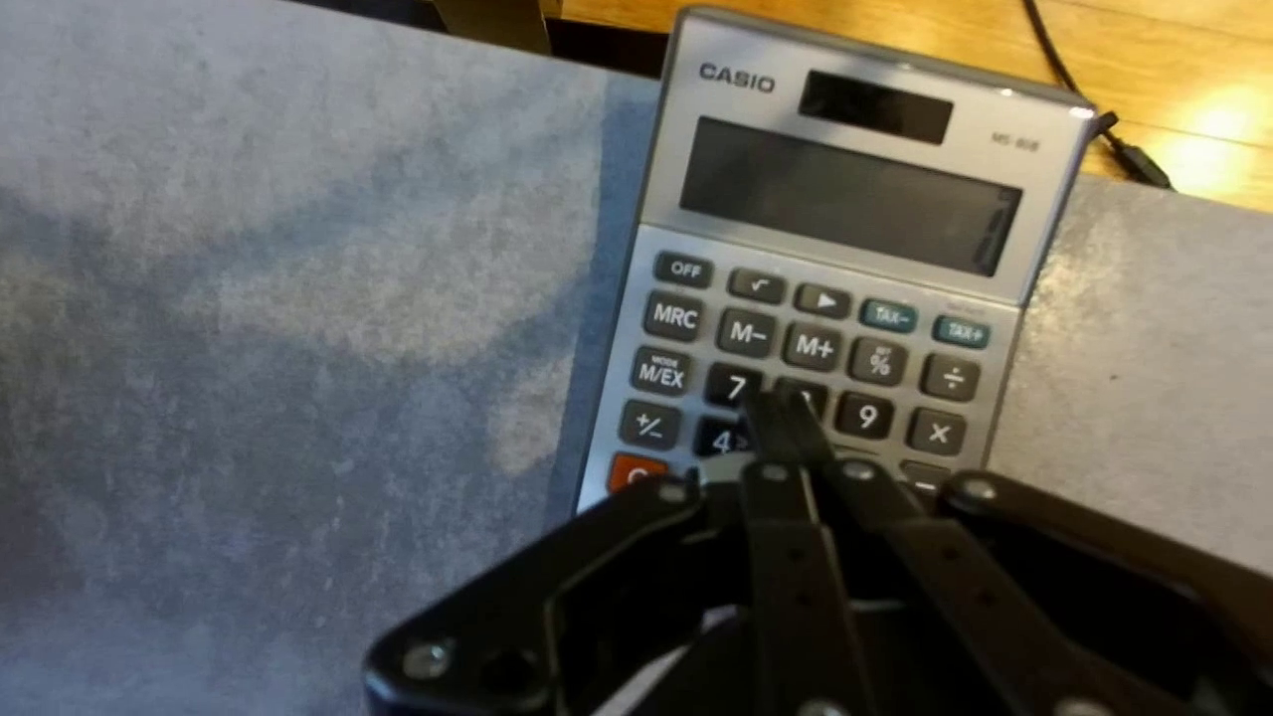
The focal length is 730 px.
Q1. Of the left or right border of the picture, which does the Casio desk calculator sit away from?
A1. Left

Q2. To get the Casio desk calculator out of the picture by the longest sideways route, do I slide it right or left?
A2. Left

